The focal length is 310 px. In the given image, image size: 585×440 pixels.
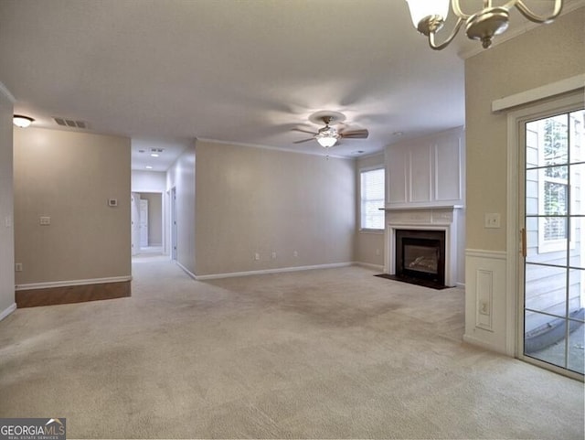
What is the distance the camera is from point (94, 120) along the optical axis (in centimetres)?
472

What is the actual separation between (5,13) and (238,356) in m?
3.14

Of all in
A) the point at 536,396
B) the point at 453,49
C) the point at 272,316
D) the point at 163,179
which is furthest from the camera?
the point at 163,179

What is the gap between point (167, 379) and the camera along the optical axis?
2.24 m

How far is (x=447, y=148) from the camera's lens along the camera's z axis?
5457 mm

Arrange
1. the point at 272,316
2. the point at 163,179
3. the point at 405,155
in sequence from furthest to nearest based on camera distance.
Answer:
the point at 163,179 → the point at 405,155 → the point at 272,316

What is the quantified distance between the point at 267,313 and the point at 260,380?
5.19ft

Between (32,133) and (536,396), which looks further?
(32,133)

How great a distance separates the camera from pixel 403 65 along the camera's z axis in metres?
3.06

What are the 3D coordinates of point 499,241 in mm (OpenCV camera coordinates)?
(1771, 188, 2648)

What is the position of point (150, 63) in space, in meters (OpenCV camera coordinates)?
(-1.37, -1.50, 2.97)

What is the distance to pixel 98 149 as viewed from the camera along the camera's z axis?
5.62 m

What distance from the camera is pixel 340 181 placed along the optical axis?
758 cm

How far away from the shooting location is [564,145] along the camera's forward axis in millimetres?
2346

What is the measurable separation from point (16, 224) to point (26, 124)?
1649 millimetres

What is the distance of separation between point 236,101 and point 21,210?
4125mm

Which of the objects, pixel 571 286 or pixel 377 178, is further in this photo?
pixel 377 178

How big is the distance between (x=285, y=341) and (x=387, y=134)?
4202mm

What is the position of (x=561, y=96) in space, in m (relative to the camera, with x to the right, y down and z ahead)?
(1.98, -0.91, 2.27)

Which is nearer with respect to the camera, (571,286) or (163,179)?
(571,286)

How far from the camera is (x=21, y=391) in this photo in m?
2.07

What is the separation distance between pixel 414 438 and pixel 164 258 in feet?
28.5

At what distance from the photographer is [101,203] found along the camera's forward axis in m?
5.66
